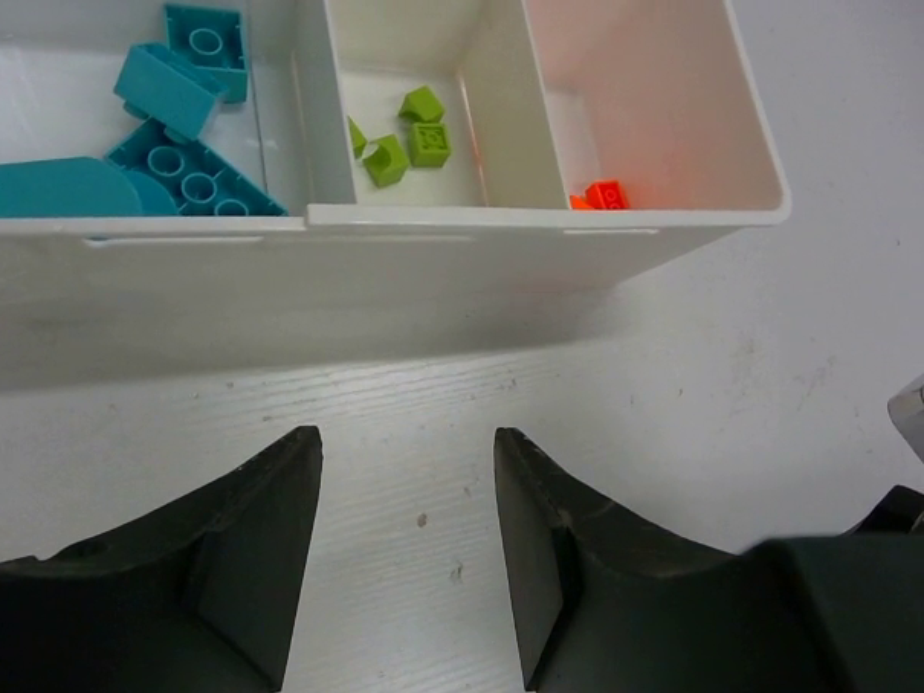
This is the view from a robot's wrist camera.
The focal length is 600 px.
the lime-green brick located at (385, 164) approach-axis distance ahead of gripper: 16.5 centimeters
depth of the stray green brick located at (429, 148): 28.4 centimeters
TCP lateral offset to the lime-green brick located at (385, 164): 1.8 centimeters to the left
